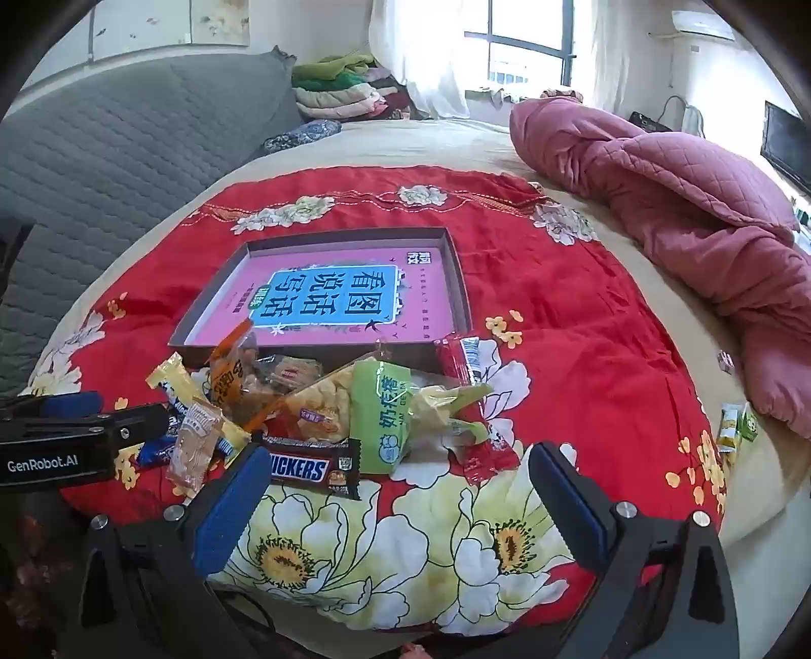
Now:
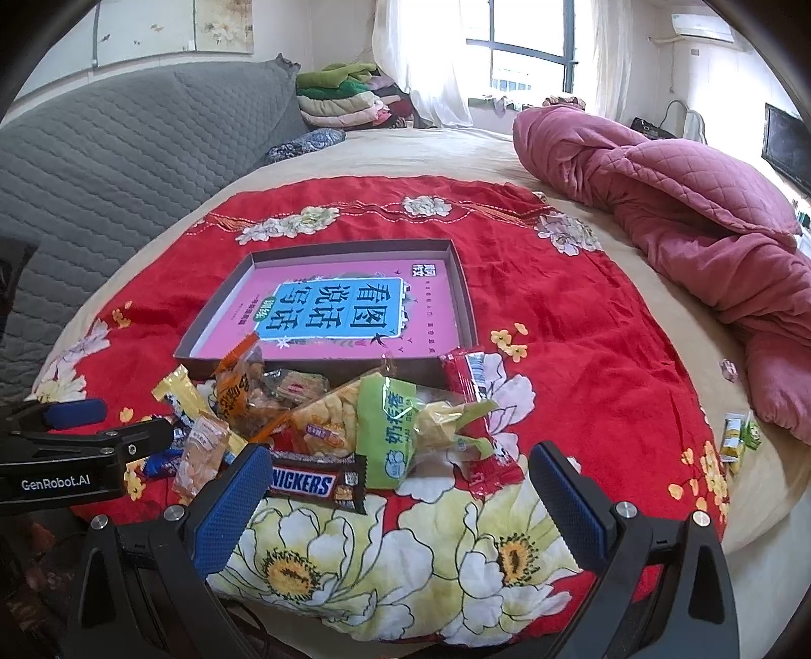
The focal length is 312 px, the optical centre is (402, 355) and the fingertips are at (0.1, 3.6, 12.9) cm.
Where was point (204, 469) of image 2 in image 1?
[198, 456]
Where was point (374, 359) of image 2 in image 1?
[368, 344]
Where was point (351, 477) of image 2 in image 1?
[345, 462]
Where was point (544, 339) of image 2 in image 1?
[539, 327]
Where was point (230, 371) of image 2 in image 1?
[224, 358]
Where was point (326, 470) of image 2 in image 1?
[319, 455]
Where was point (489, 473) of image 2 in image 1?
[485, 458]
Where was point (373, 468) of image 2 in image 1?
[367, 452]
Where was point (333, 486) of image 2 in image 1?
[327, 472]
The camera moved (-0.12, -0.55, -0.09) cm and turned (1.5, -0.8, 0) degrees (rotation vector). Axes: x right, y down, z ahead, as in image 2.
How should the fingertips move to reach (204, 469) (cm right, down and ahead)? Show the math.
Same point in image 1: (198, 456)
Lens distortion: too large to triangulate
Estimated depth ≈ 18.8 cm
Right of the camera ≈ -14.7 cm
Down from the camera ≈ 8.5 cm
From the fingertips = (right, down, depth) - fingertips = (-14.7, 8.5, 18.8) - (0.1, 3.6, 12.9) = (-14.8, 4.9, 5.9) cm
Between the fingers? no
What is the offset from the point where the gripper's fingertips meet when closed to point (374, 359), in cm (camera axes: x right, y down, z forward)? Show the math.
Same point in image 1: (368, 344)
Lens distortion: small
Corrected for the turn = (368, 344) rotated by (-1.5, 0.8, 0) degrees = (372, 352)
Parallax in y = 352 - 359 = -7 px, too small to triangulate
Estimated depth ≈ 24.6 cm
Right of the camera = (x - centre x) · depth / focal length = (374 - 402) · 24.6 / 312 = -2.2 cm
Down from the camera = (y - centre y) · depth / focal length = (359 - 355) · 24.6 / 312 = 0.3 cm
From the fingertips = (right, down, depth) - fingertips = (-2.2, 0.3, 24.6) - (0.1, 3.6, 12.9) = (-2.3, -3.3, 11.7) cm
Between the fingers? no
